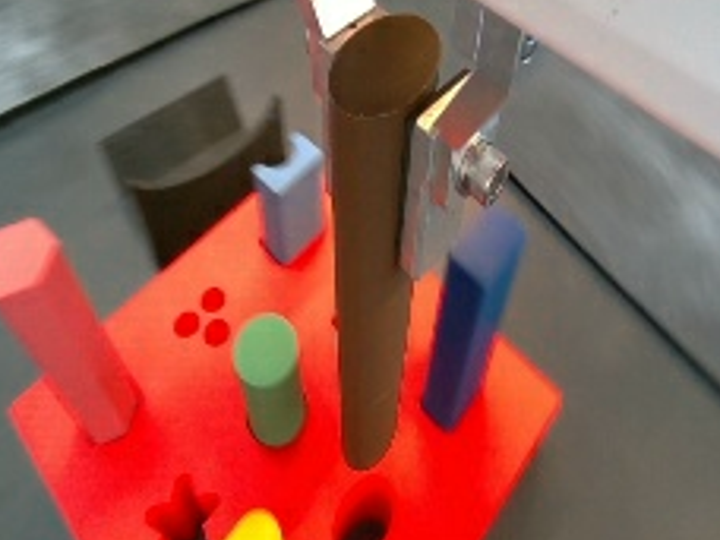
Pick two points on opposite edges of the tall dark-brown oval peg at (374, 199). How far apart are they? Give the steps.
True size ≈ 14.9 cm
Edge pixels: (350, 462), (391, 18)
Size in pixels = √((391 − 350)² + (462 − 18)²) = 446 px
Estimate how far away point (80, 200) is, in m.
0.427
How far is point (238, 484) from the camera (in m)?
0.264
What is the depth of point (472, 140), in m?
0.103
